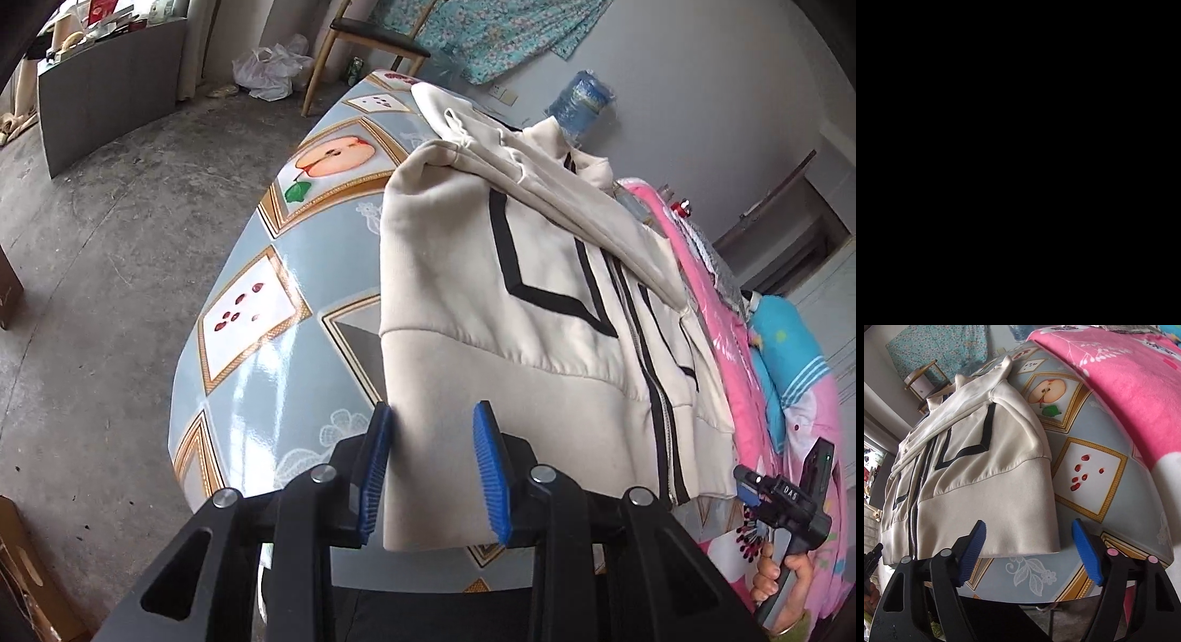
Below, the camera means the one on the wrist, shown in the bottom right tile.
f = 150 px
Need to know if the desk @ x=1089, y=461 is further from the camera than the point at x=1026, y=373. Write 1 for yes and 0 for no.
0

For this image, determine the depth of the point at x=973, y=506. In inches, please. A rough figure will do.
It's 6 in away.

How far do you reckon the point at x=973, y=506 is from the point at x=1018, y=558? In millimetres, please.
Approximately 76 mm.

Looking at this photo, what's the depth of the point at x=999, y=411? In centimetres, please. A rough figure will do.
Close to 21 cm.

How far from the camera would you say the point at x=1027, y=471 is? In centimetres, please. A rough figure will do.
The camera is 15 cm from the point at x=1027, y=471.

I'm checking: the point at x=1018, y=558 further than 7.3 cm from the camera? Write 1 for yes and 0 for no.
1

